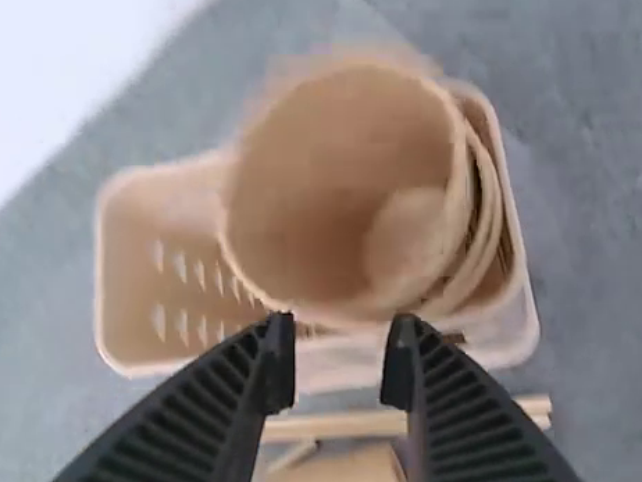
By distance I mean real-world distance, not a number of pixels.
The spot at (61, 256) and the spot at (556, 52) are 358 millimeters apart.
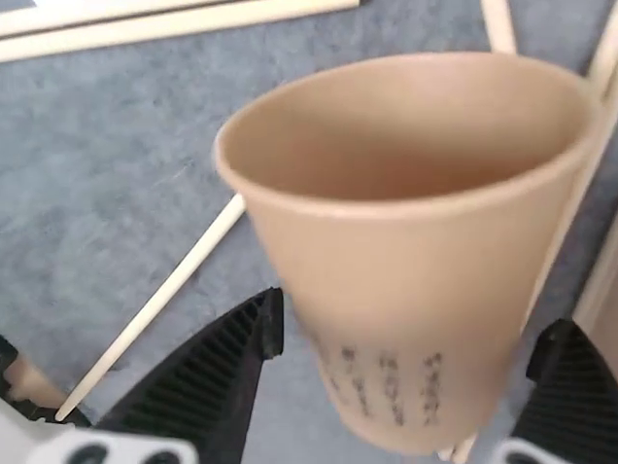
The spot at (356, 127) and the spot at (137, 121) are 69 millimeters apart.
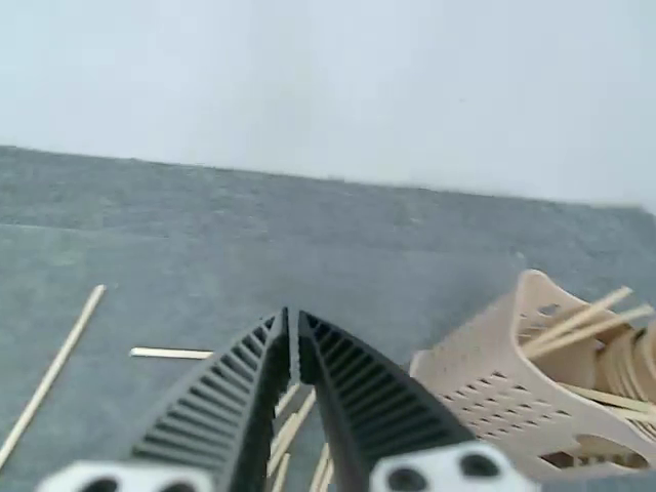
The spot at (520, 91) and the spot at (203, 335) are 386 millimeters apart.
